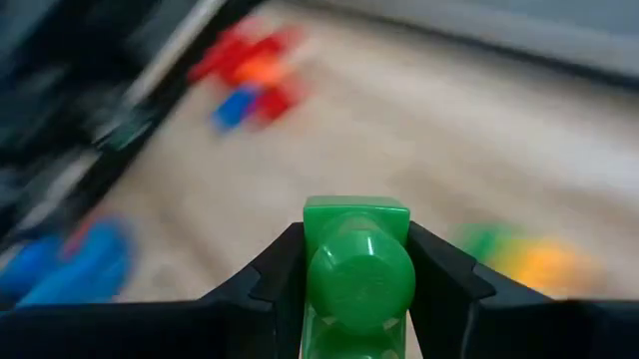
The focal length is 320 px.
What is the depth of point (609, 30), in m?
0.26
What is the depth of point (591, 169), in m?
0.23
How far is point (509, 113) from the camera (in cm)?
27.5
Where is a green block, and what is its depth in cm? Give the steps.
Pixel: (356, 269)
Endpoints: (306, 277), (414, 278)
Span in pixels = √((414 - 306)² + (278 - 277)²) = 108 px
Actual span ≈ 2.6 cm
Depth = focal length · actual span / span in pixels = 320 · 2.6 / 108 = 7.7 cm
